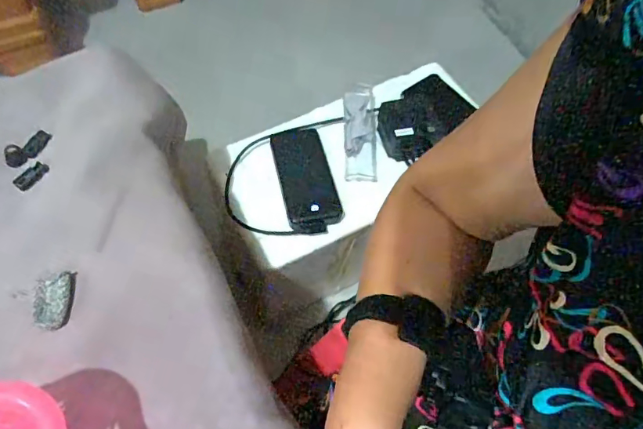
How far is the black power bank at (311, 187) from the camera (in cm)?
65.1
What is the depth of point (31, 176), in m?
0.379
